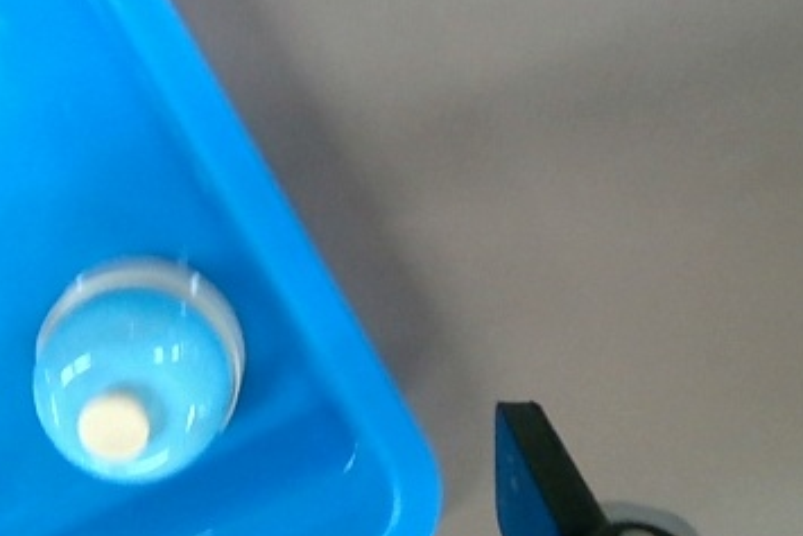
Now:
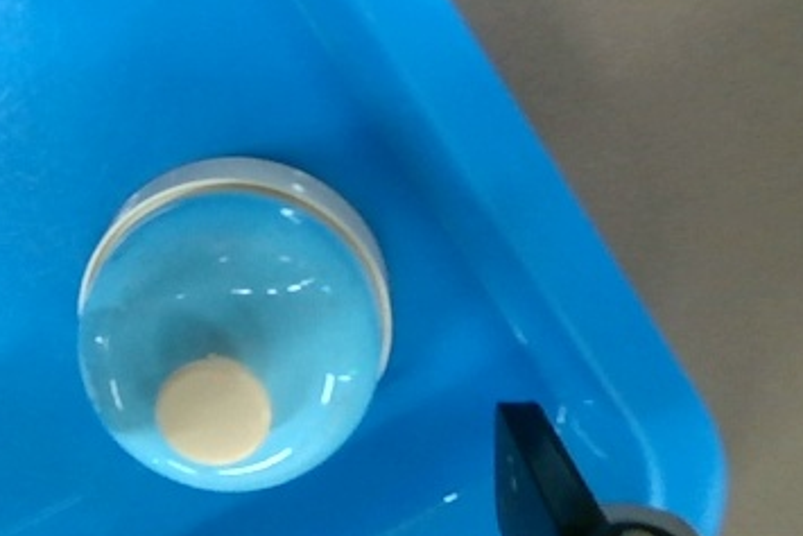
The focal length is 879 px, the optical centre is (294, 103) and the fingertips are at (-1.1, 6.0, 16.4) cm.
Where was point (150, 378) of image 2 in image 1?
[77, 406]
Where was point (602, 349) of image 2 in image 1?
[363, 418]
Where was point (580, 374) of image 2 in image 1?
[360, 432]
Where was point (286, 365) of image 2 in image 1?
[163, 399]
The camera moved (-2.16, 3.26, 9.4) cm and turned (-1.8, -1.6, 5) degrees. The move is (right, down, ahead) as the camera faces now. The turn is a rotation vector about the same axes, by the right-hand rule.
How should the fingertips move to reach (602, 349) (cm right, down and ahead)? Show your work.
Same point in image 1: (363, 418)
Lens distortion: small
Corrected for the turn = (363, 418) rotated by (1.8, 1.6, -5) degrees = (413, 380)
Shift in x = 413 - 602 = -189 px
Pixels from centre = 413 - 294 = 119 px
Depth = (focal length * move right - pixels from centre * move ahead) / shift = (879 * (-2.16) - 119 * 9.4) / (-189) = (-1898.64 - 1118.6) / (-189) = -3017.24 / (-189) = 16.0 cm
Right of the camera = (x - centre x) * depth / focal length = (602 - 294) * 16.0 / 879 = 5.6 cm
Down from the camera = (y - centre y) * depth / focal length = (349 - 103) * 16.0 / 879 = 4.5 cm
From the fingertips = (right, down, depth) - fingertips = (5.6, 4.5, 16.0) - (-1.1, 6.0, 16.4) = (6.7, -1.5, -0.4) cm
Between the fingers? no
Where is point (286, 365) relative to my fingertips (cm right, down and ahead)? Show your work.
Same point in image 1: (163, 399)
Lens distortion: small
Corrected for the turn = (163, 399) rotated by (1.8, 1.6, -5) degrees = (214, 377)
Shift in x = 214 - 286 = -72 px
Pixels from centre = 214 - 294 = -80 px
Depth = (focal length * move right - pixels from centre * move ahead) / shift = (879 * (-2.16) - (-80) * 9.4) / (-72) = (-1898.64 - (-752)) / (-72) = -1146.64 / (-72) = 15.9 cm
Right of the camera = (x - centre x) * depth / focal length = (286 - 294) * 15.9 / 879 = -0.1 cm
Down from the camera = (y - centre y) * depth / focal length = (365 - 103) * 15.9 / 879 = 4.7 cm
From the fingertips = (right, down, depth) - fingertips = (-0.1, 4.7, 15.9) - (-1.1, 6.0, 16.4) = (1.0, -1.3, -0.5) cm
Between the fingers? maybe
